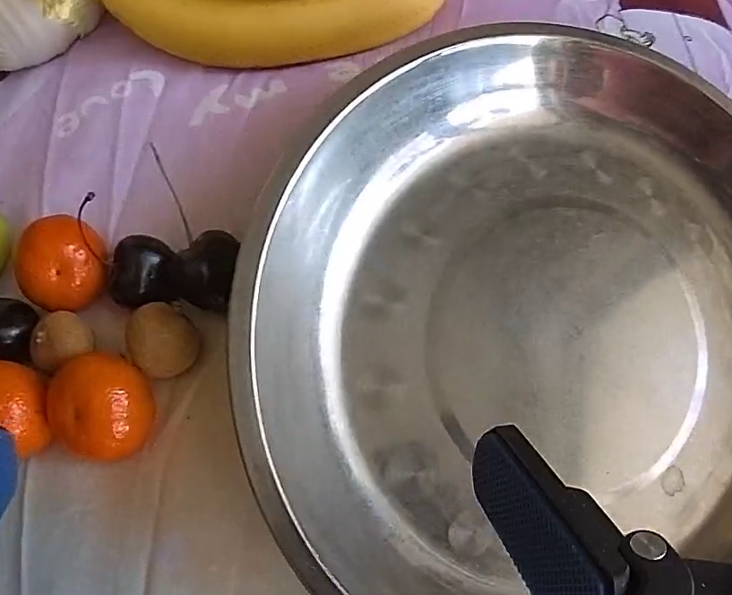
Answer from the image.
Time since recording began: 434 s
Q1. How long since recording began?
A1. It has been 434 seconds since recording began.

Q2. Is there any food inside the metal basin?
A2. No, it's empty.

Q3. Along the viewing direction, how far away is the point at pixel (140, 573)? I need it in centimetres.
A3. 15.8 cm

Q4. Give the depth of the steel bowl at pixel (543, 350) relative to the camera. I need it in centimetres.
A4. 18.9 cm

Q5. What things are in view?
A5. Metal bowl, orange citrus fruits, banana, dark cherries, small brown fruits, patterned cloth, black gripper.

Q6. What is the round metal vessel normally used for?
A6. It is normally used for holding, washing or mixing food.

